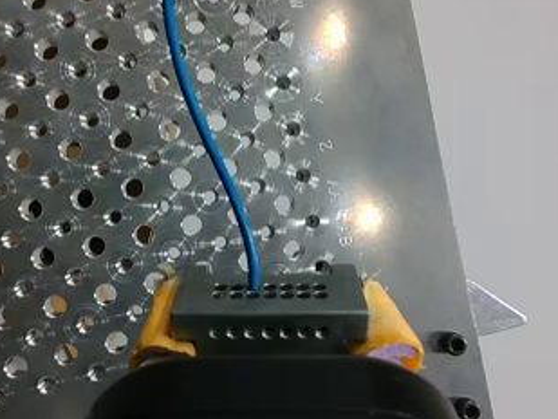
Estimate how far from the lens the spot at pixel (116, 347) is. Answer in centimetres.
21.9
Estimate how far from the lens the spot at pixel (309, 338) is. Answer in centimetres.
10.4
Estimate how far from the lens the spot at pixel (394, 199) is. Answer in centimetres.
23.8
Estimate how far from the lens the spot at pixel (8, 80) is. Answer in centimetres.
21.3
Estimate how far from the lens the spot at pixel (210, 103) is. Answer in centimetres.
22.5
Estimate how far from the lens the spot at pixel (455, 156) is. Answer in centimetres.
25.7
